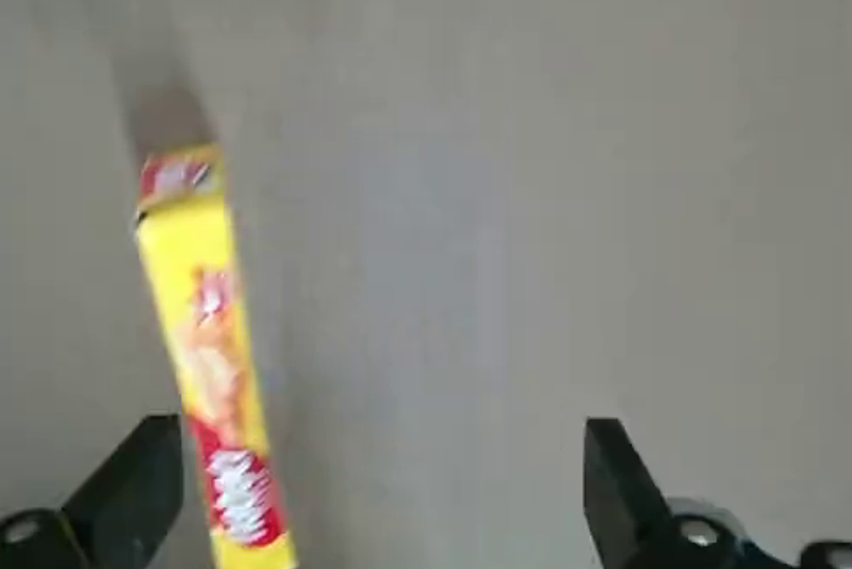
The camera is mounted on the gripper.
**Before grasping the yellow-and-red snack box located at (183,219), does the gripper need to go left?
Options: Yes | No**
Yes

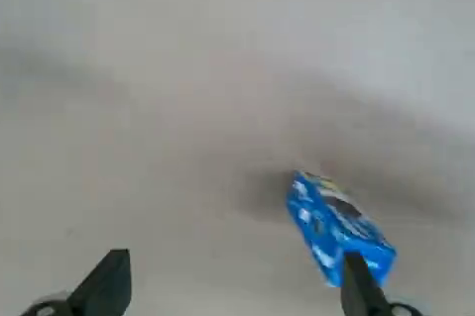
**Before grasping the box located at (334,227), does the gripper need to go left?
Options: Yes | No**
No

